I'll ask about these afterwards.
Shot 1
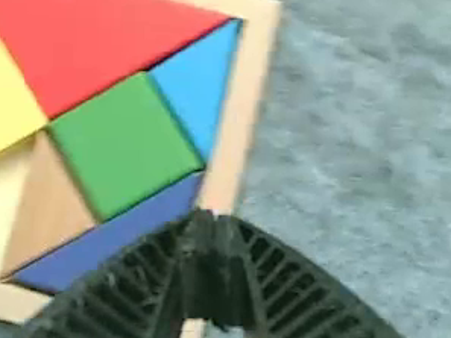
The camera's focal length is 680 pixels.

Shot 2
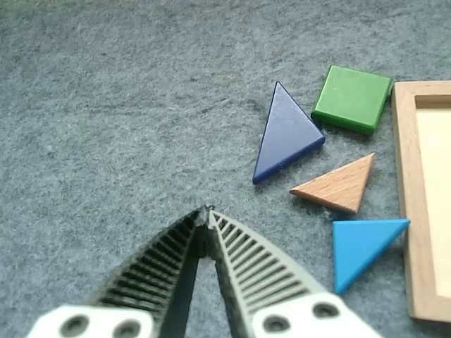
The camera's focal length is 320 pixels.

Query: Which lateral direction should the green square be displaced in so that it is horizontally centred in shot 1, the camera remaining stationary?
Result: Right.
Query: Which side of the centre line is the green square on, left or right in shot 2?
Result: Right.
